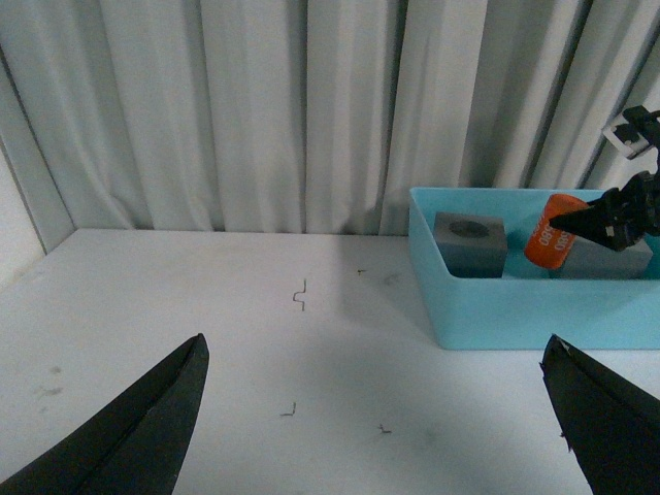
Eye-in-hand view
Input: Depth to the point at (x=387, y=474), please. Measure in centimeters. Just the number.
Output: 33.7
Input: Can you tell how far the point at (x=637, y=472) is from the camera, in centimeters? Just the number.
Output: 7.4
Input: Roughly how far is the point at (x=637, y=472) from the point at (x=95, y=40) in the actual scene, in centimeters? Just the number.
Output: 65.2
Input: I'm trying to tell which is farther from the camera, the point at (x=95, y=40) or the point at (x=604, y=460).
Output: point at (x=95, y=40)
Input: From the camera's point of view, is the point at (x=407, y=155) more than 24 cm away? Write 1 for yes and 0 for no.
Output: 1
Input: Camera-to-point at (x=43, y=59) range, in centimeters? Just the number.
Output: 51.7
Input: What's the distance from my viewpoint to the point at (x=147, y=179), in centimeters? Just the number.
Output: 62.0
